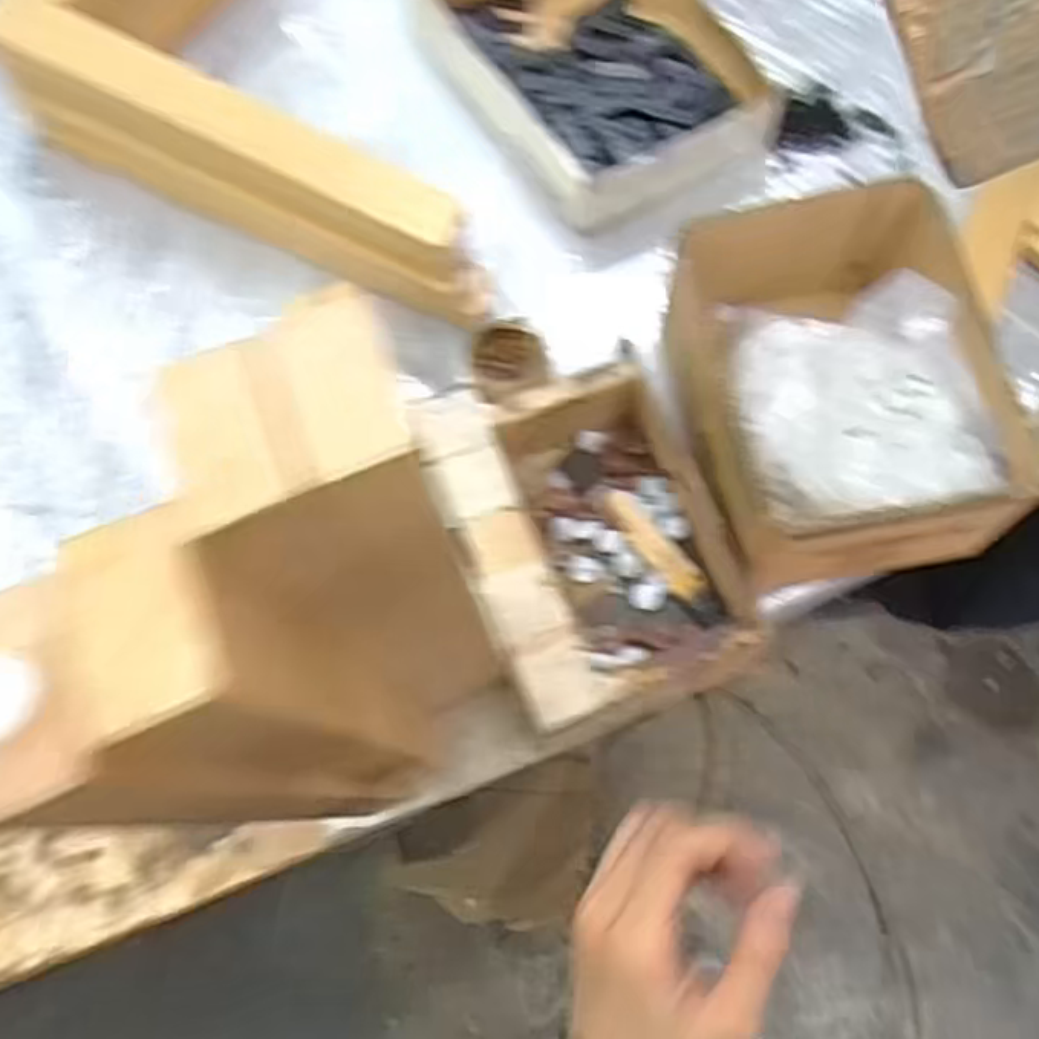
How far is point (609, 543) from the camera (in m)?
0.621
